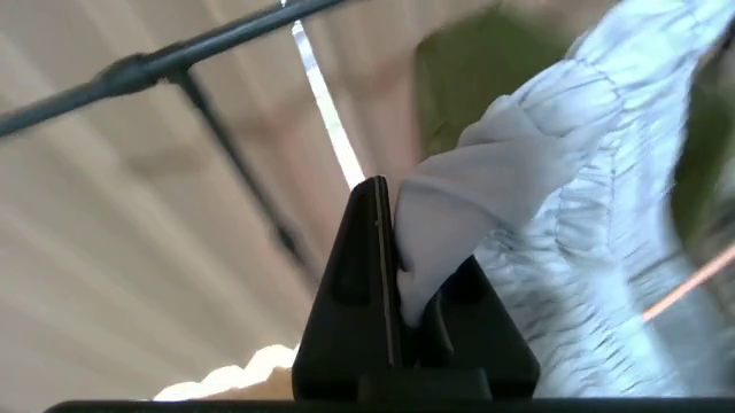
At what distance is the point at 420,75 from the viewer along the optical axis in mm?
626

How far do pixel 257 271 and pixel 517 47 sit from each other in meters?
0.844

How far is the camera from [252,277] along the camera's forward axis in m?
1.046

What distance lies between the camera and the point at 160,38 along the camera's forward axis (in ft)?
1.892

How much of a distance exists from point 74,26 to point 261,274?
703mm

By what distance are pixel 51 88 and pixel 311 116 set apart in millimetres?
415

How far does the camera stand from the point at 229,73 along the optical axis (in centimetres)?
69.1

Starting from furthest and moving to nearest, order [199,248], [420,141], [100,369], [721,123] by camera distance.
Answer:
1. [100,369]
2. [199,248]
3. [420,141]
4. [721,123]

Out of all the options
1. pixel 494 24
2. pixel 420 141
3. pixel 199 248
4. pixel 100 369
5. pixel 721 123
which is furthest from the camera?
pixel 100 369

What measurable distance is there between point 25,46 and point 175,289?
2.178ft

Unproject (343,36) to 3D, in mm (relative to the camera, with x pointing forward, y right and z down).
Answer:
(666, -29, -303)

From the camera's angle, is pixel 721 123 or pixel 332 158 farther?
pixel 332 158

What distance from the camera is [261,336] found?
1.285 m

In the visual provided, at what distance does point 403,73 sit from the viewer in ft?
2.434

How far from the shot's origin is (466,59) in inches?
21.52

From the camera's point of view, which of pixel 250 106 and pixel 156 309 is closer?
pixel 250 106

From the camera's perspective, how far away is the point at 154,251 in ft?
3.065

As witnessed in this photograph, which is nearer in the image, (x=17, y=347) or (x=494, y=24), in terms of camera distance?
(x=494, y=24)

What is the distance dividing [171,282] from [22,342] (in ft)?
1.510

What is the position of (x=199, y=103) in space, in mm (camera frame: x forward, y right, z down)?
(410, -175, -113)

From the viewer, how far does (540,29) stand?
47.1cm

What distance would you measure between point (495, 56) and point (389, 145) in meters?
0.367

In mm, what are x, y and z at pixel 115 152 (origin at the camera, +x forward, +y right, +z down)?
(675, -439, -99)
